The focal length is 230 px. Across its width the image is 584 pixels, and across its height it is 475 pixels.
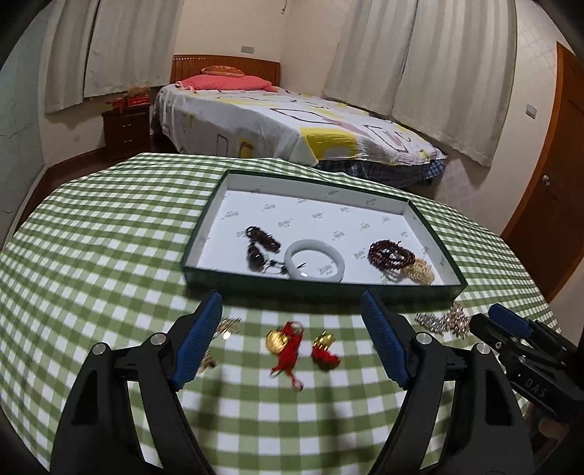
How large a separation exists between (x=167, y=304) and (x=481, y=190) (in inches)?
73.83

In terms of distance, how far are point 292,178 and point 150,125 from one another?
7.218 feet

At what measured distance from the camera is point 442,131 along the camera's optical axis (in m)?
1.22

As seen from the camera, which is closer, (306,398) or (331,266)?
(306,398)

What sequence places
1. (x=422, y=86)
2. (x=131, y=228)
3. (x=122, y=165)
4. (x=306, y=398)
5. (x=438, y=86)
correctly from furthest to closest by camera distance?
(x=422, y=86) → (x=438, y=86) → (x=122, y=165) → (x=131, y=228) → (x=306, y=398)

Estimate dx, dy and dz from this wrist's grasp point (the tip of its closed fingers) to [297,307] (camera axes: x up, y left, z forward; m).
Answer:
(-0.033, -0.005, 0.077)

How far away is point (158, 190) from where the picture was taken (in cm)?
32.2

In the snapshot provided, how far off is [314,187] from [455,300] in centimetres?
28.2

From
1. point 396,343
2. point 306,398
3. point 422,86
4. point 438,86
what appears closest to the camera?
point 396,343

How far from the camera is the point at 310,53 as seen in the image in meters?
1.92

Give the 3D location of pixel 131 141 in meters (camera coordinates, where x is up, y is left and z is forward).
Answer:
(0.837, 1.438, 1.497)

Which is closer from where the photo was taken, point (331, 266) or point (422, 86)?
point (331, 266)

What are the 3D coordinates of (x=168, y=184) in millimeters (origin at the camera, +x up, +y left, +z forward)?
(89, 216, 341)

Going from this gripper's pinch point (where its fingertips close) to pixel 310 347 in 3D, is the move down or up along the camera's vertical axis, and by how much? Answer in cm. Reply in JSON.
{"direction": "down", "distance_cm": 6.1}

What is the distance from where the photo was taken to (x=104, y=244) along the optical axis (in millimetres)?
211

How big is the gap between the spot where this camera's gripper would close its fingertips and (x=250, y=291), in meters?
0.08

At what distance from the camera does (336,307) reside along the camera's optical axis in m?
0.21

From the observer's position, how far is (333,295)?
20.4cm

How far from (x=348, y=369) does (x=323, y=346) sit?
0.03 metres

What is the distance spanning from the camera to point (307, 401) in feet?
0.45

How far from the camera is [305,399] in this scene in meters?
0.14

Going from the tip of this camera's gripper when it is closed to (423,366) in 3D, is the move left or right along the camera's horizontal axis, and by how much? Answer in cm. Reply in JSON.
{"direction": "right", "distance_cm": 4.3}

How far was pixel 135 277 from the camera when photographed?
0.19 metres

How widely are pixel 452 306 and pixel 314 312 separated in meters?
0.19

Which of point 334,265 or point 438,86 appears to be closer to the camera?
point 334,265

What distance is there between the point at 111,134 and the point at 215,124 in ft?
4.63

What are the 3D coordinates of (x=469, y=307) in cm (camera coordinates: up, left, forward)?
(-10.2, -25.3, 23.6)
